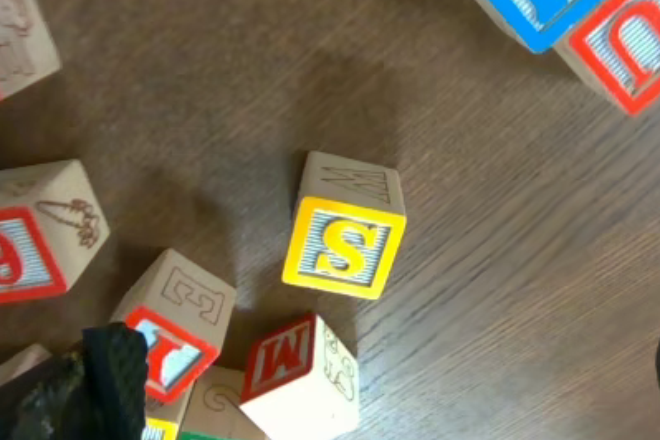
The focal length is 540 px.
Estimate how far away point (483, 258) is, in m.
0.196
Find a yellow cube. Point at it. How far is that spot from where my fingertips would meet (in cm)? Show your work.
Where the fingertips would meet: pixel (379, 351), depth: about 9.5 cm
Yellow cube: pixel (348, 229), depth: about 15.3 cm
Forward = object depth - fingertip depth = 15.3 - 9.5 = 5.8 cm
Right of the fingertips: about -0.9 cm
Down from the fingertips: about -1.4 cm
Straight-line distance = sqrt(forward^2 + right^2 + down^2) = sqrt(5.8^2 + (-0.9)^2 + (-1.4)^2) = 6.0 cm
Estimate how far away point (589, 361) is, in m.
0.221
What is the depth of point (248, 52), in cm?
16.1
